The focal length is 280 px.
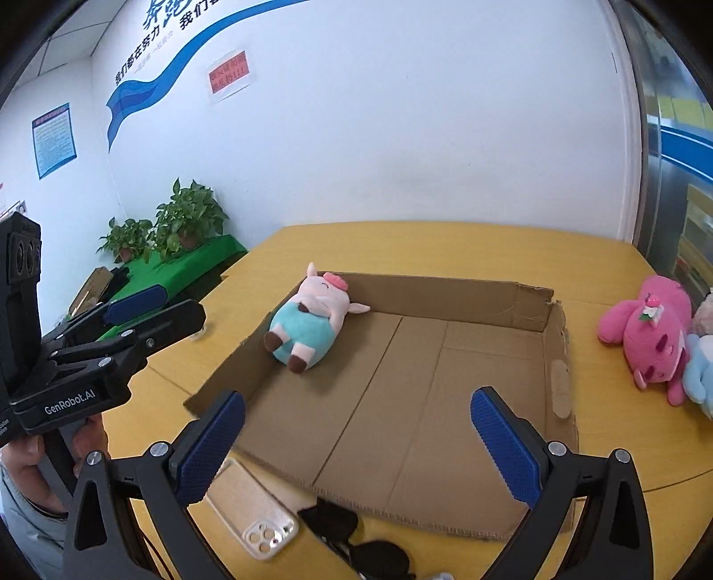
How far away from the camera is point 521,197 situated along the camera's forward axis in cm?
68.4

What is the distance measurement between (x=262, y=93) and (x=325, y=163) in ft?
1.323

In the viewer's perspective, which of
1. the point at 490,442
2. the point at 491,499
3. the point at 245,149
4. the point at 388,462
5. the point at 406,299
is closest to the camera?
the point at 490,442

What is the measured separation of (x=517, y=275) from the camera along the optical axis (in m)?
0.528

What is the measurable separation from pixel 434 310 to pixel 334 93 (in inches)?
30.35

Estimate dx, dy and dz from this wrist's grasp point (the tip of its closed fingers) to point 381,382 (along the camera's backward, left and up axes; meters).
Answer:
(-0.253, -0.035, -0.066)

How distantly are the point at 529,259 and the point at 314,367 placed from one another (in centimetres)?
56.0

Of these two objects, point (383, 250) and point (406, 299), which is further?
point (383, 250)

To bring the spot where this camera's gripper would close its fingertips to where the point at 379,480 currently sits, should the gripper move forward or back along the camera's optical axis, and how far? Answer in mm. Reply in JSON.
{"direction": "forward", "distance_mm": 138}

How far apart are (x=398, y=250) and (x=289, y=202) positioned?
22.32 inches

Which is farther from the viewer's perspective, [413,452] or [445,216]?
[445,216]

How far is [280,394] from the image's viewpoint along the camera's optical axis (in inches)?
15.56

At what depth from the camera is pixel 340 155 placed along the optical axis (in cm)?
83.1

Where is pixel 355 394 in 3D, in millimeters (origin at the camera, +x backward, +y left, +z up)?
(-374, 0, -119)

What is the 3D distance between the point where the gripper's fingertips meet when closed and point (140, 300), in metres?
0.182

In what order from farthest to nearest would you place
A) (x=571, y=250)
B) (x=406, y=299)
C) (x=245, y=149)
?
(x=245, y=149)
(x=571, y=250)
(x=406, y=299)

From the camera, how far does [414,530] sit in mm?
215

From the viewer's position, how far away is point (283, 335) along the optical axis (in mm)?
358

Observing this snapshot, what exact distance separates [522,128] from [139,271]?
76.68 inches

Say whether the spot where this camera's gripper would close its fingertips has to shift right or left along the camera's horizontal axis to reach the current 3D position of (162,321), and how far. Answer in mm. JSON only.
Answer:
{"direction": "left", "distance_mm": 108}

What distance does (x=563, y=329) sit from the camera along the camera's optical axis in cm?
29.2

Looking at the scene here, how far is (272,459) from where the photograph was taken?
1.008ft

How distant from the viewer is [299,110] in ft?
2.496

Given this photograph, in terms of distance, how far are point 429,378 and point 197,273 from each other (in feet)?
3.781

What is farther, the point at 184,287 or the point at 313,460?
the point at 184,287

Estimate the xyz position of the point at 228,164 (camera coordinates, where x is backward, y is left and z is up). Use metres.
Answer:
(-1.003, 0.569, 0.651)

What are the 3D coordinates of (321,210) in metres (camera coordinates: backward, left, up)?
(-1.003, 0.132, 0.383)
